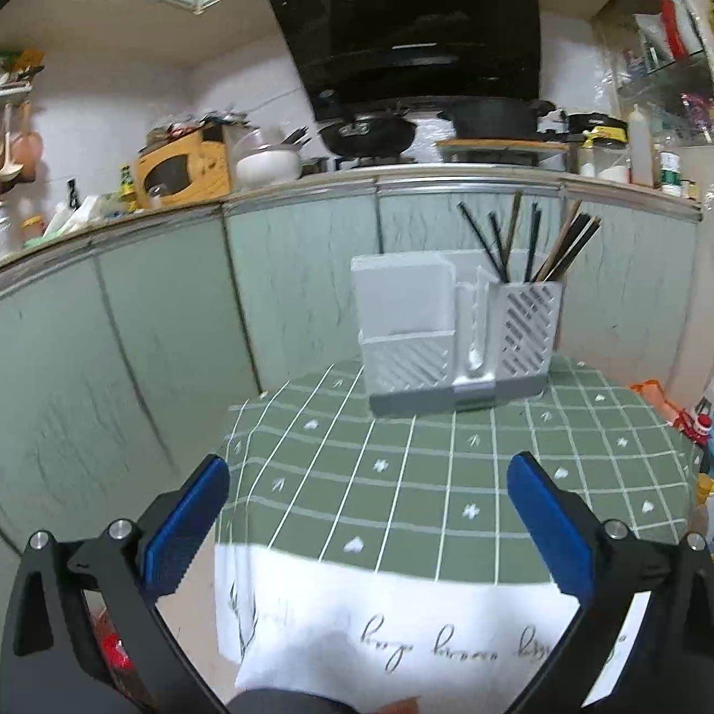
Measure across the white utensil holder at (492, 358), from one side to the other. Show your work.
True span ≈ 19.5 cm
Edge pixels: (456, 251), (467, 409)
Apparent span = √((467 - 456)² + (409 - 251)²) = 158 px
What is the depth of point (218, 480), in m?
0.097
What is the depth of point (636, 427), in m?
0.329
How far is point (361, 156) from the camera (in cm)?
91.4
